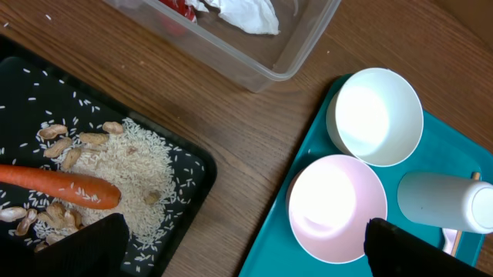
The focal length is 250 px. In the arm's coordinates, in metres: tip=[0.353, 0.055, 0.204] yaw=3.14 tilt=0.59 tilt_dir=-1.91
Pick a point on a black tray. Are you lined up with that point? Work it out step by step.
Black tray: at (31, 91)
Going straight down, the gripper lands at: (209, 183)
Error right in the image ≈ -0.193 m
Error up in the image ≈ 0.100 m
Image right, in the arm's axes = (cos(yaw), sin(yaw)) = (cos(3.14), sin(3.14)) = (-1.000, 0.002)
Image up, in the arm's axes = (-sin(yaw), cos(yaw)) = (-0.002, -1.000)
Move = error right × image right + error up × image up = -0.193 × (-1.000, 0.002) + 0.100 × (-0.002, -1.000) = (0.193, -0.100) m
New position = tip + move = (0.353, 0.055) + (0.193, -0.100) = (0.546, -0.045) m
Distance to move = √(0.193² + (-0.100)²) = 0.217 m
Lined up (within 0.02 m)? 0.217 ≥ 0.02, so no
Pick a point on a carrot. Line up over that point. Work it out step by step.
Carrot: at (62, 185)
Going straight down, the gripper lands at: (209, 183)
Error right in the image ≈ -0.148 m
Error up in the image ≈ 0.000 m
Image right, in the arm's axes = (cos(yaw), sin(yaw)) = (cos(3.14), sin(3.14)) = (-1.000, 0.002)
Image up, in the arm's axes = (-sin(yaw), cos(yaw)) = (-0.002, -1.000)
Move = error right × image right + error up × image up = -0.148 × (-1.000, 0.002) + 0.000 × (-0.002, -1.000) = (0.148, 0.000) m
New position = tip + move = (0.353, 0.055) + (0.148, 0.000) = (0.501, 0.055) m
Distance to move = √(0.148² + 0.000²) = 0.148 m
Lined up before moving (within 0.02 m)? 0.148 ≥ 0.02, so no
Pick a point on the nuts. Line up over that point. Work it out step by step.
Nuts: at (94, 138)
Going straight down, the gripper lands at: (209, 183)
Error right in the image ≈ -0.126 m
Error up in the image ≈ 0.050 m
Image right, in the arm's axes = (cos(yaw), sin(yaw)) = (cos(3.14), sin(3.14)) = (-1.000, 0.002)
Image up, in the arm's axes = (-sin(yaw), cos(yaw)) = (-0.002, -1.000)
Move = error right × image right + error up × image up = -0.126 × (-1.000, 0.002) + 0.050 × (-0.002, -1.000) = (0.126, -0.050) m
New position = tip + move = (0.353, 0.055) + (0.126, -0.050) = (0.479, 0.005) m
Distance to move = √(0.126² + (-0.050)²) = 0.136 m
Lined up before moving (within 0.02 m)? 0.136 ≥ 0.02, so no
